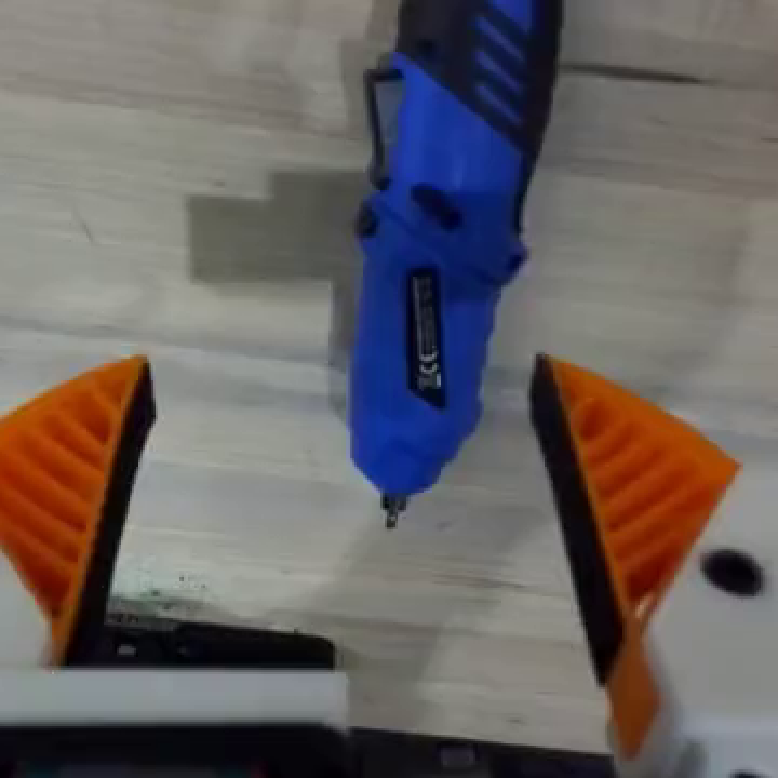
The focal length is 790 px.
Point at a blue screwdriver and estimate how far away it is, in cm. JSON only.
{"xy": [441, 240], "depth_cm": 24.3}
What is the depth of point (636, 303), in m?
0.297
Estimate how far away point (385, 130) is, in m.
0.243
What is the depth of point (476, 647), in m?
0.382
